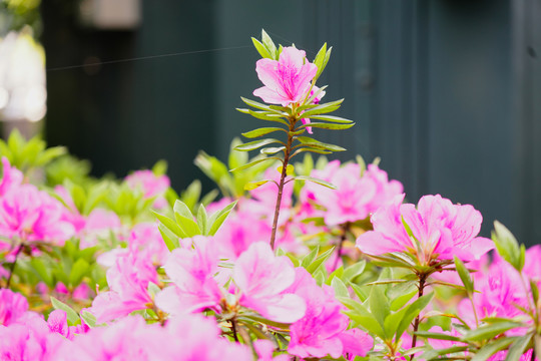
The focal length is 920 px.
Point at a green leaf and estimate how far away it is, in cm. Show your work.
Position in the image: (489, 331)
Endpoints: (463, 338), (520, 324)
Apparent size = sqrt((520 - 463)**2 + (338 - 324)**2) = 59 px
Actual size ~ 4.5 cm
Depth = focal length * actual size / apparent size = 920 * 4.5 / 59 = 70.2 cm
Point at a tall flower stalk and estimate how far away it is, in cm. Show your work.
Position in the image: (289, 112)
Endpoints: (273, 247), (293, 46)
Apparent size = sqrt((293 - 273)**2 + (247 - 46)**2) = 202 px
Actual size ~ 17.5 cm
Depth = focal length * actual size / apparent size = 920 * 17.5 / 202 = 79.7 cm
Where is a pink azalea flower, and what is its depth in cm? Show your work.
Position in the image: (428, 230)
Endpoints: (361, 235), (492, 242)
Apparent size = sqrt((492 - 361)**2 + (242 - 235)**2) = 131 px
Actual size ~ 11.2 cm
Depth = focal length * actual size / apparent size = 920 * 11.2 / 131 = 78.7 cm
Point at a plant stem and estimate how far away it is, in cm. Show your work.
Position in the image: (283, 181)
Endpoints: (272, 249), (293, 116)
Apparent size = sqrt((293 - 272)**2 + (249 - 116)**2) = 135 px
Actual size ~ 12.2 cm
Depth = focal length * actual size / apparent size = 920 * 12.2 / 135 = 83.1 cm
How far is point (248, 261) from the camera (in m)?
0.703
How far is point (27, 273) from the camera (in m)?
1.226
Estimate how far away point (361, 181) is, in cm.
110.0
